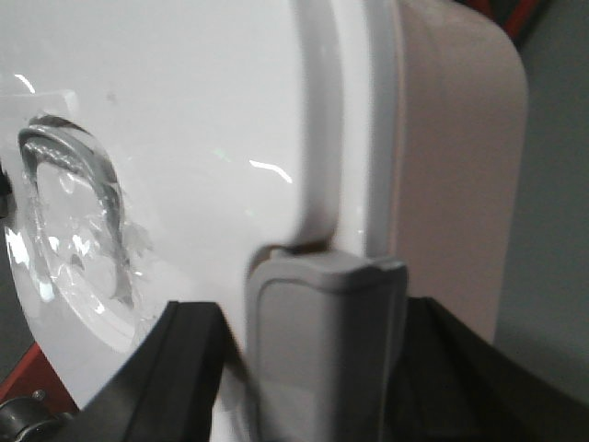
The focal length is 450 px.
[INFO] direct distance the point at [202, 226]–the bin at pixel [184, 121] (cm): 2.6
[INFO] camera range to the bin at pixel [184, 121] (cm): 10.9
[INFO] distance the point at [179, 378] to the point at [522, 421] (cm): 5.4
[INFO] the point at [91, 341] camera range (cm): 21.4
